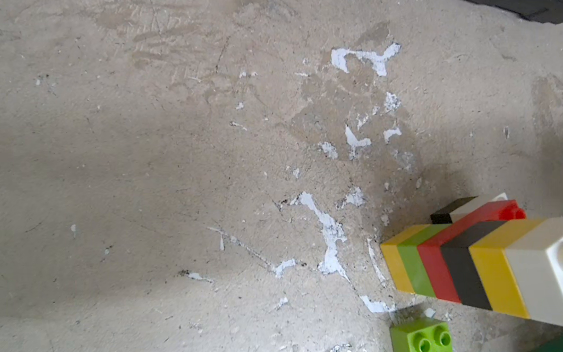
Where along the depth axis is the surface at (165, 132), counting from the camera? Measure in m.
The surface at (165, 132) sits about 0.212 m away.
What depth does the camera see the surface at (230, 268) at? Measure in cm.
I'd estimate 21.1 cm.
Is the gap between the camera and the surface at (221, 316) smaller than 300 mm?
yep
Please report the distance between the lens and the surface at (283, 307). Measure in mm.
Maybe 218 mm.
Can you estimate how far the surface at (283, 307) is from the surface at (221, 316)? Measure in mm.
Looks like 38 mm.
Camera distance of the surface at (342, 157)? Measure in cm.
That's 24.6 cm.
